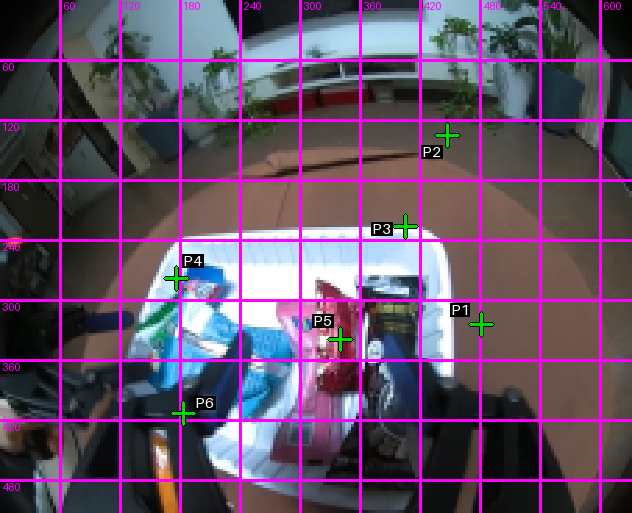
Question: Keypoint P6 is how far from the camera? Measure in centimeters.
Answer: 5.4 cm

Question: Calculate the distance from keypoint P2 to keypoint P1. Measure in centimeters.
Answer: 125.1 cm

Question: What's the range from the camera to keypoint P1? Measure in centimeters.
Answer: 14.4 cm

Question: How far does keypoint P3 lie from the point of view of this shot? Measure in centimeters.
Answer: 20.5 cm

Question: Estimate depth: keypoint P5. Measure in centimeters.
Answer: 14.4 cm

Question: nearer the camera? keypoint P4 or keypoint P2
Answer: Keypoint P4

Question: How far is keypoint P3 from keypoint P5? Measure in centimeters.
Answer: 12.2 cm

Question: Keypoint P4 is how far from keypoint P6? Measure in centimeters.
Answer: 21.4 cm

